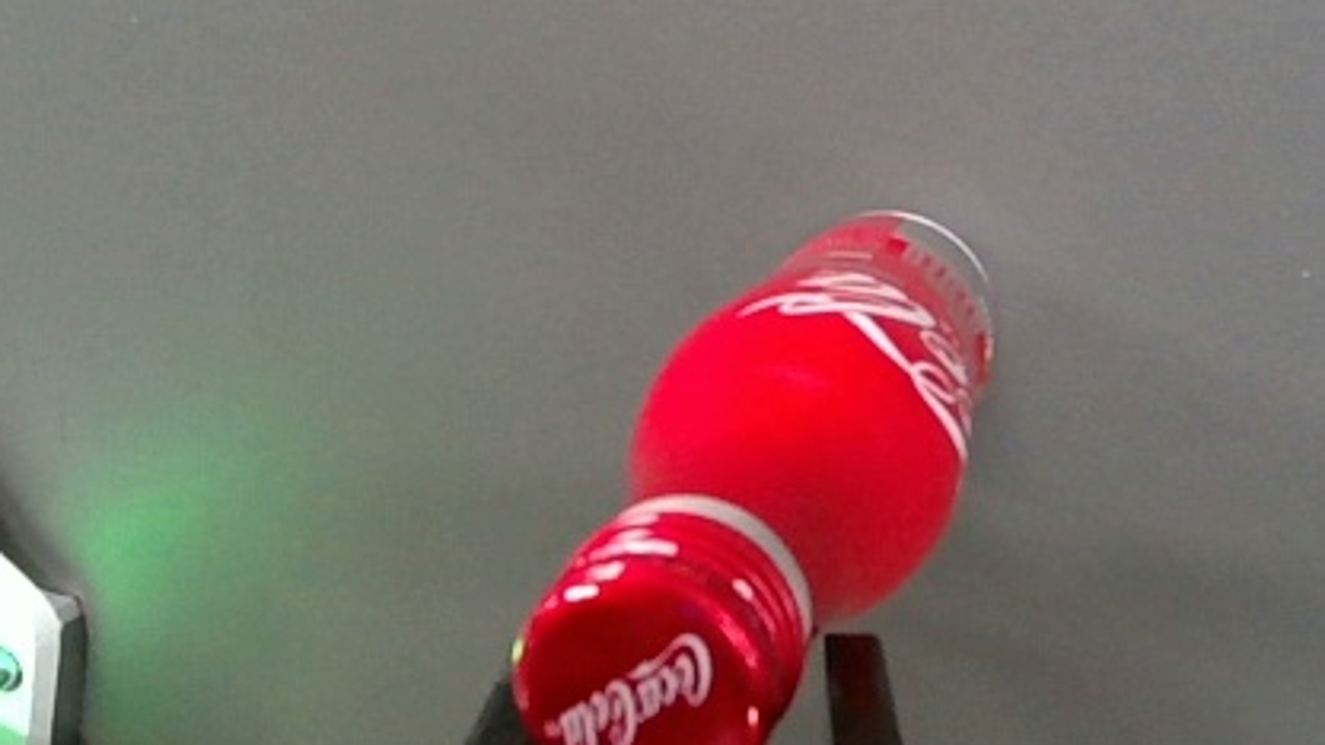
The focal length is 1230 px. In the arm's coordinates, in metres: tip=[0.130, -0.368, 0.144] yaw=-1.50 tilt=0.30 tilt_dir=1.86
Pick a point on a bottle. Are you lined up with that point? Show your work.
Bottle: pixel (804, 428)
Where the gripper would land: (908, 377)
Gap right in the picture: about 0.011 m (measured in the arm's xy plane; from this camera angle, the point appears left of the landing spot)
Gap up in the picture: about 0.031 m (measured in the arm's xy plane; from this camera angle, the point appears below the landing spot)
Picture right, in the arm's axes = (cos(yaw), sin(yaw)) = (cos(-1.50), sin(-1.50)) = (0.071, -0.997)
Picture up, in the arm's axes = (-sin(yaw), cos(yaw)) = (0.997, 0.071)
Move = gap right * picture right + gap up * picture up = 0.011 * (0.071, -0.997) + 0.031 * (0.997, 0.071) = (0.032, -0.009) m
Target = tip + move = (0.130, -0.368) + (0.032, -0.009) = (0.162, -0.377) m
Length of the move = sqrt(0.032^2 + (-0.009)^2) = 0.033 m
Lined up (within 0.02 m)? 0.033 >= 0.02, so no
